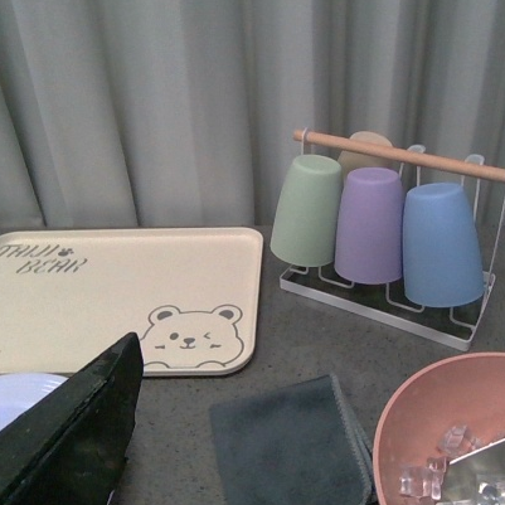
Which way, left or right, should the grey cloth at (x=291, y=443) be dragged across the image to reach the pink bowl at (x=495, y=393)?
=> right
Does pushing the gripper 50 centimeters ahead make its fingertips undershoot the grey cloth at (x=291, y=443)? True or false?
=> false
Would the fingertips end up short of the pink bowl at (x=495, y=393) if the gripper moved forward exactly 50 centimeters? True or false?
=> false
